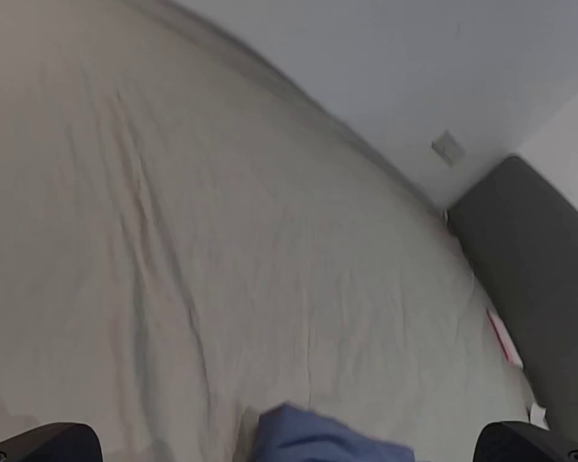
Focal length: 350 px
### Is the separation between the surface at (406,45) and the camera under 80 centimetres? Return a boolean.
false

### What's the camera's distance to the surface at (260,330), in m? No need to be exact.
about 0.32 metres

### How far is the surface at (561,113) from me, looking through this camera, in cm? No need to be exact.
about 131 centimetres

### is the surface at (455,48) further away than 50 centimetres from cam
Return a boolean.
true

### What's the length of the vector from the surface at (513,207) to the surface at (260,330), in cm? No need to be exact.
about 140 centimetres

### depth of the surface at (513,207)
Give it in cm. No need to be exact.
about 129 centimetres

